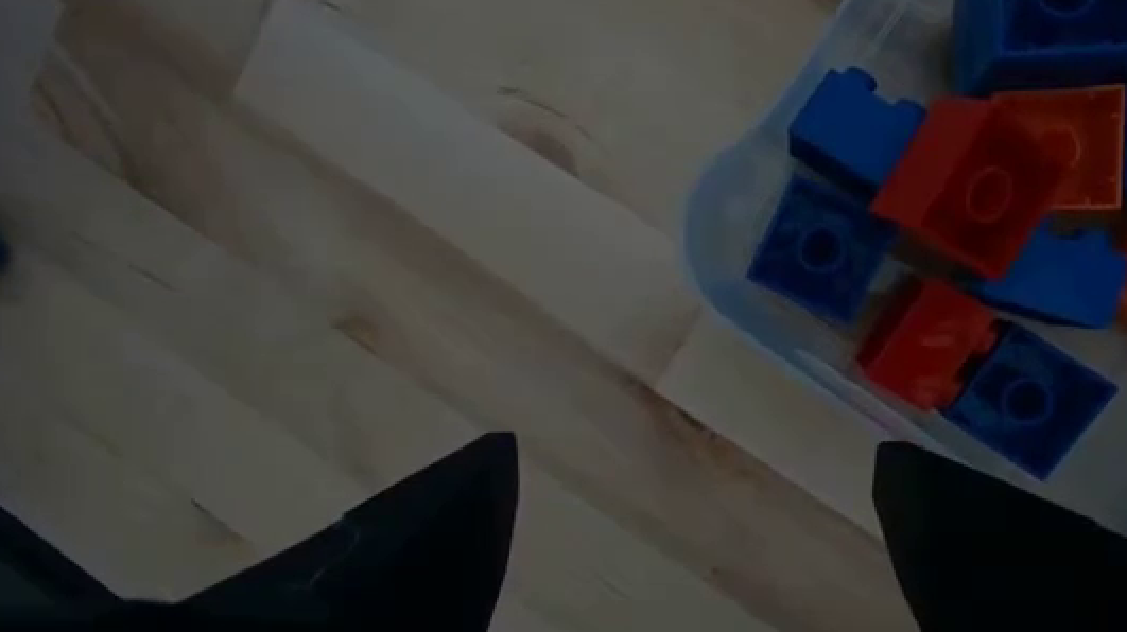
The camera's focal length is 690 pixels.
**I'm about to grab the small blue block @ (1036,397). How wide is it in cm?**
3.3 cm

